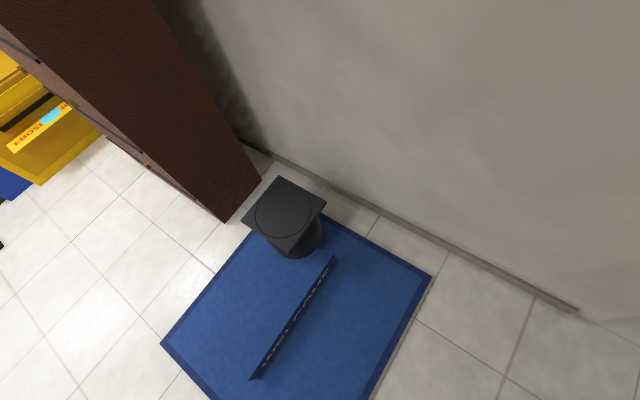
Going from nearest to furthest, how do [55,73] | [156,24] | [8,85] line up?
[55,73], [156,24], [8,85]

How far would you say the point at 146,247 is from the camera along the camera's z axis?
102.07 inches

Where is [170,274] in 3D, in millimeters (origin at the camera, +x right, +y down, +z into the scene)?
(-1291, 643, 2427)

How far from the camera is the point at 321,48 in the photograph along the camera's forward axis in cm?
133.3

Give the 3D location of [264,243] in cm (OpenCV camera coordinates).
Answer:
(-47.3, 37.1, 239.5)

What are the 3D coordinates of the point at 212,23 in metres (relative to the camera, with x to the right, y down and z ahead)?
(-0.646, -1.061, 1.689)

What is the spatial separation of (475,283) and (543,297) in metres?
0.40

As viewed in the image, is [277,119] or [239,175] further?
[239,175]

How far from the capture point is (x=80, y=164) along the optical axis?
3.26 metres

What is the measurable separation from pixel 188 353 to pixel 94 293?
111.5 centimetres

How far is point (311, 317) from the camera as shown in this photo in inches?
81.00

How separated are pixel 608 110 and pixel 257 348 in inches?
86.97

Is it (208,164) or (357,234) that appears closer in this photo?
(208,164)

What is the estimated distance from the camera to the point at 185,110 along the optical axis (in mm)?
1750

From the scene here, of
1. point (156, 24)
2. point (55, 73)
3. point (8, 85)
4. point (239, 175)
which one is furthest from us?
point (8, 85)

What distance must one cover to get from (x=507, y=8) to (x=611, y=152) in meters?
0.60

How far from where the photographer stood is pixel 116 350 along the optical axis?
2.19m

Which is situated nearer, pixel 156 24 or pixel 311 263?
pixel 156 24

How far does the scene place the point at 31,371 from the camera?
2.21 m

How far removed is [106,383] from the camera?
2.09m

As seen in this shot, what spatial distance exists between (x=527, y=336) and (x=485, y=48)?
1.85 metres

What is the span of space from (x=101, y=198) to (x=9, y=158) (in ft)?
3.09

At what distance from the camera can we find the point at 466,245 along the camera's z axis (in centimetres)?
198.7
